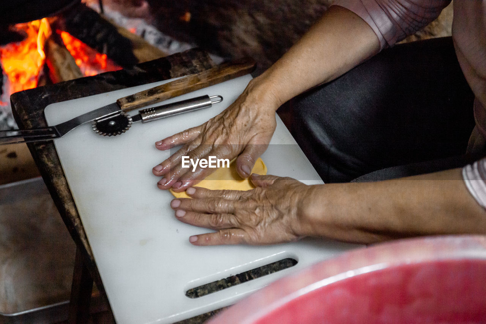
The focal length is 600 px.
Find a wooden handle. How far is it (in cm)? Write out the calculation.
Pixel: (186, 84)
Edge pixels: (119, 105), (254, 64)
Size in pixels = sqrt((254 - 119)^2 + (105 - 64)^2) = 141 px
Physical size: about 20.5 cm
Distance from the camera = focal length * physical size / size in pixels = 600 * 20.5 / 141 = 87.2 cm
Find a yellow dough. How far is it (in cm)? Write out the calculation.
Pixel: (227, 179)
Edge pixels: (172, 193), (266, 168)
Size in pixels = sqrt((266 - 172)^2 + (193 - 168)^2) = 97 px
Physical size: about 13.0 cm
Distance from the camera = focal length * physical size / size in pixels = 600 * 13.0 / 97 = 80.4 cm
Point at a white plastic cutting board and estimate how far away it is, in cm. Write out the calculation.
Pixel: (149, 221)
Edge pixels: (45, 114), (261, 286)
Size in pixels = sqrt((261 - 45)^2 + (286 - 114)^2) = 276 px
Physical size: about 34.5 cm
Distance from the camera = focal length * physical size / size in pixels = 600 * 34.5 / 276 = 75.0 cm
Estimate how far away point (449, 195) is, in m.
0.64
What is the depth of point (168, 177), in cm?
78.7
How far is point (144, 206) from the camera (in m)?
0.77
